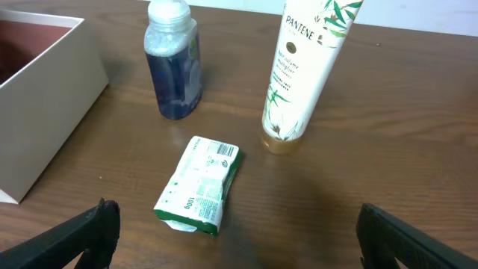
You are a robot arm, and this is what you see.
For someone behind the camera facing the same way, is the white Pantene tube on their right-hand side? yes
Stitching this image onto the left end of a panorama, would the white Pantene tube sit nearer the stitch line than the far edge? yes
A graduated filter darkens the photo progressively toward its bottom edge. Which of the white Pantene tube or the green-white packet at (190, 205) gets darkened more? the green-white packet
